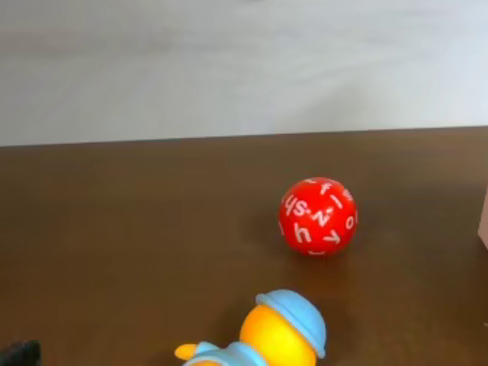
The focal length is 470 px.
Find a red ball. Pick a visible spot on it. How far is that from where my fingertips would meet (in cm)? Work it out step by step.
Where the fingertips would meet: at (271, 362), depth ≈ 9.5 cm
Red ball: at (318, 215), depth ≈ 37.1 cm
Forward = object depth − fingertip depth = 37.1 − 9.5 = 27.6 cm
Right of the fingertips ≈ 3.5 cm
Down from the fingertips ≈ -1.8 cm
Distance = √(forward² + right² + down²) = √(27.6² + 3.5² + (-1.8)²) = 27.9 cm
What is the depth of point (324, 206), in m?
0.372
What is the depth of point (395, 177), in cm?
51.8
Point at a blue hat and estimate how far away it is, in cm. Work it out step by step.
Position in the image: (289, 304)
Edges: (271, 292), (326, 339)
Size in pixels = √((326 − 271)² + (339 − 292)²) = 72 px
True size ≈ 4.4 cm
Distance from the camera = focal length × true size / size in pixels = 470 × 4.4 / 72 = 28.7 cm
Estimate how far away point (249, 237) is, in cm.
43.6
